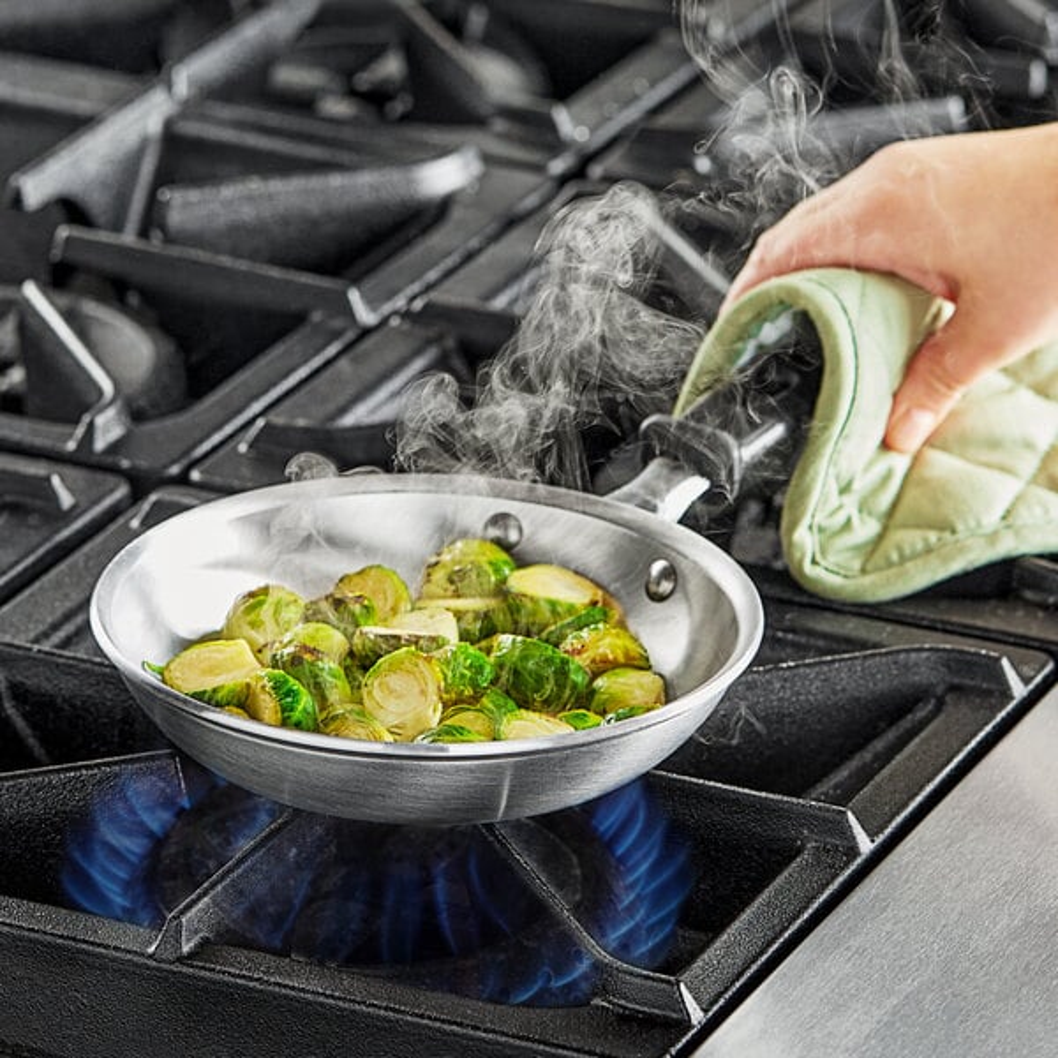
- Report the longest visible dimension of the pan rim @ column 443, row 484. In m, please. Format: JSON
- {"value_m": 0.204}
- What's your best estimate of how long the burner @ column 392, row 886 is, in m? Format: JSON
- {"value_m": 0.179}
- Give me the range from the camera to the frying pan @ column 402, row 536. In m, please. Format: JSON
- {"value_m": 1.025}
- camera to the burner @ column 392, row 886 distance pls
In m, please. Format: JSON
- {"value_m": 0.930}
